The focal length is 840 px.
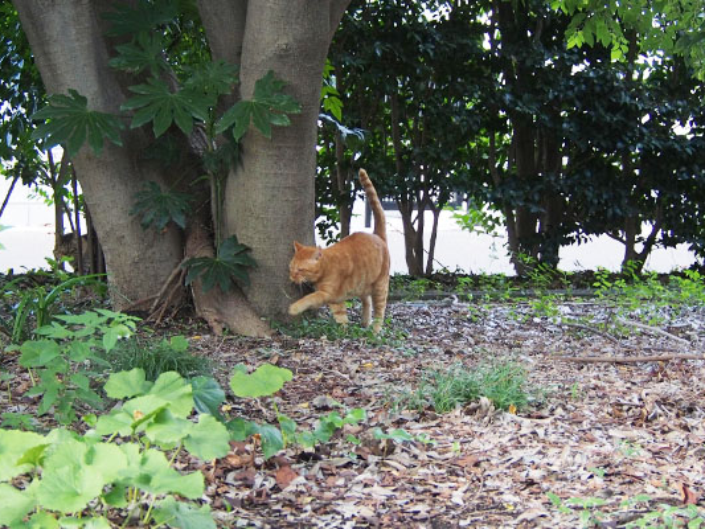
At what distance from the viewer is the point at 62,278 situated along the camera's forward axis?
22.7ft

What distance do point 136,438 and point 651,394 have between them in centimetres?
219

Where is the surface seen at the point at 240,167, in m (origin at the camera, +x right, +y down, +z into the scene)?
(-0.63, -0.54, 4.68)

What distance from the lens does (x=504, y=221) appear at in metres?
9.74

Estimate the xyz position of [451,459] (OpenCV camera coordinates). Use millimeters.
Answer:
(333, 655, 2823)

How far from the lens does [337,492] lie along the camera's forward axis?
8.40ft

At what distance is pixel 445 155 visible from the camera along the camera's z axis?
8.32 m

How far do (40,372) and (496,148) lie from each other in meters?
7.17

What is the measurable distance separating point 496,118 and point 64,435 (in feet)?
23.9

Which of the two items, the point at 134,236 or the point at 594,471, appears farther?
the point at 134,236

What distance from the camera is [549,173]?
8.50 meters

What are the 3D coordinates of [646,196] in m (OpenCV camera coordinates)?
(3.25, -0.75, 9.28)

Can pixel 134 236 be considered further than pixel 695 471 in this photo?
Yes

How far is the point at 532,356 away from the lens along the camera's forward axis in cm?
456

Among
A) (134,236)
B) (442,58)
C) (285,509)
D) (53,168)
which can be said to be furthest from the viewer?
(442,58)

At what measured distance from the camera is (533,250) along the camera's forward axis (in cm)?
894

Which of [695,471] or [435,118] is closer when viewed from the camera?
[695,471]

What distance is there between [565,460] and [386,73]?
5.88 m

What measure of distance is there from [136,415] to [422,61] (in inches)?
265

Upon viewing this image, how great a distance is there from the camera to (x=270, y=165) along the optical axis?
15.1 feet

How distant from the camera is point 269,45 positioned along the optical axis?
14.4ft

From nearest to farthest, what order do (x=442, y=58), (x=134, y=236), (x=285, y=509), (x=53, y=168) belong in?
(x=285, y=509) → (x=134, y=236) → (x=53, y=168) → (x=442, y=58)

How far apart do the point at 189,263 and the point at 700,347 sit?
120 inches
